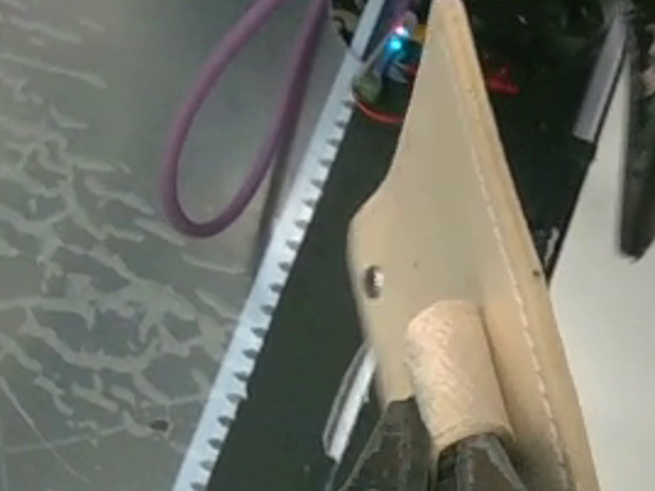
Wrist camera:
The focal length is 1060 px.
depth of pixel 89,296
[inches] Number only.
20.4
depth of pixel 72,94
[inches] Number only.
21.5
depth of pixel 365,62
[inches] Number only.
20.6
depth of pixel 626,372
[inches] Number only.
18.4
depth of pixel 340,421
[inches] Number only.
18.9
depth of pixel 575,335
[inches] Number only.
18.7
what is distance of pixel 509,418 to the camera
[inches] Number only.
5.2
